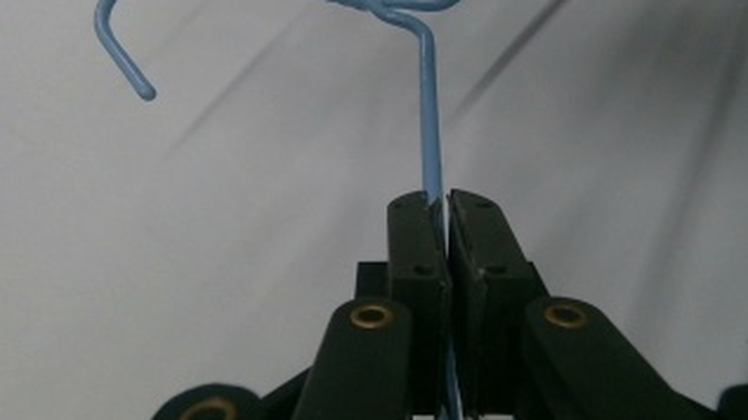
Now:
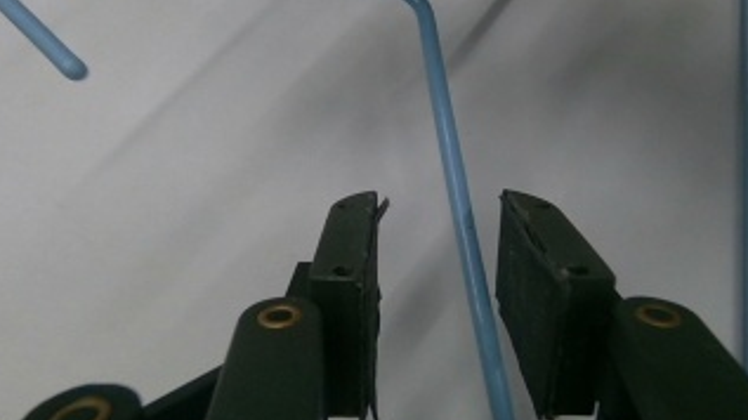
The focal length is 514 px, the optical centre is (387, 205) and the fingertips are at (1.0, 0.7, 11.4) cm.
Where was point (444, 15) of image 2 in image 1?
[450, 43]
